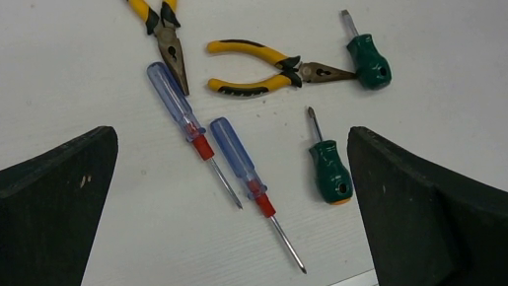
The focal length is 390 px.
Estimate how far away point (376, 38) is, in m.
0.434
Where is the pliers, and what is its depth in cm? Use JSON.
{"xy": [163, 25], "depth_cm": 37.3}
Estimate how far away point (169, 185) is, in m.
0.348
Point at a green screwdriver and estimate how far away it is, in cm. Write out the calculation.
Location: (334, 185)
Edges: (309, 107), (341, 203)
Size in the image = sqrt((341 - 309)^2 + (203 - 107)^2) = 101 px
True size: about 9.8 cm
Distance from the camera = focal length * true size / size in the image = 390 * 9.8 / 101 = 37.8 cm
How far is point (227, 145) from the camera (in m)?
0.355
